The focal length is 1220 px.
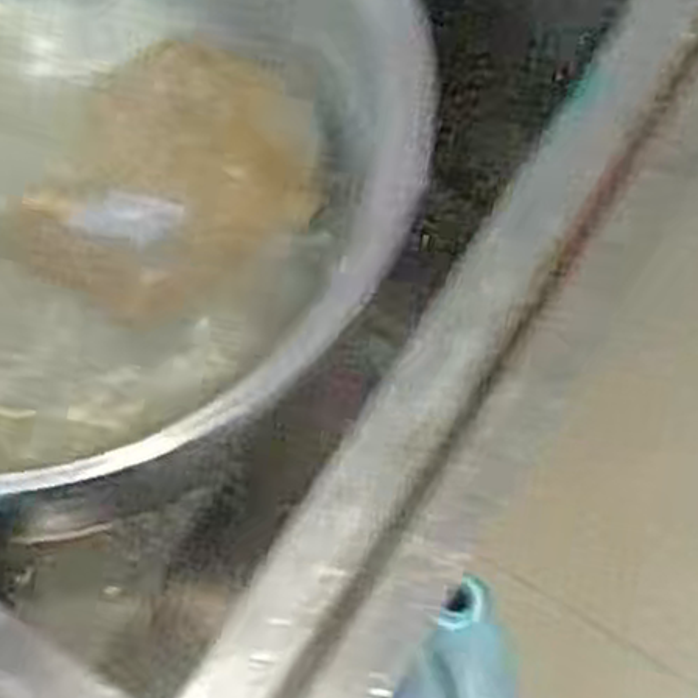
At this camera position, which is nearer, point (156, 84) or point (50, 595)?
point (156, 84)

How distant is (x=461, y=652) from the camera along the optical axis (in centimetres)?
109.8

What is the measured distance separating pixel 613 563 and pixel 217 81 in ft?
4.02

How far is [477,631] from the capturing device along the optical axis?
1101mm

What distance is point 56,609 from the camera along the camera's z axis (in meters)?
0.86

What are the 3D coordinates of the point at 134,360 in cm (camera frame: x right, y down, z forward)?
(-13.6, 0.7, 76.1)

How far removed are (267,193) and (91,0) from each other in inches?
6.42

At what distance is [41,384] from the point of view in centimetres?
74.1

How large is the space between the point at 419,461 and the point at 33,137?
1.162ft

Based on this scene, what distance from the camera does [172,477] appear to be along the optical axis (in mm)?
894

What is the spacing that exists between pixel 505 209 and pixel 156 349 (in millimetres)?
237

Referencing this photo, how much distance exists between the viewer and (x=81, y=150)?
0.79 meters

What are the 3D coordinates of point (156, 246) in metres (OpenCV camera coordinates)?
(-0.121, -0.064, 0.757)

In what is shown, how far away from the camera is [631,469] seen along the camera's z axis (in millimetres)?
1786

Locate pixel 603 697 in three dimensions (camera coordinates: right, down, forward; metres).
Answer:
(0.362, 0.501, 1.788)

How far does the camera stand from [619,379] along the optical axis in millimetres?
1792

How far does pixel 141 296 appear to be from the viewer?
758 mm

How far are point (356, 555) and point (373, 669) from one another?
5.5 cm

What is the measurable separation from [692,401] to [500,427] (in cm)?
117.6
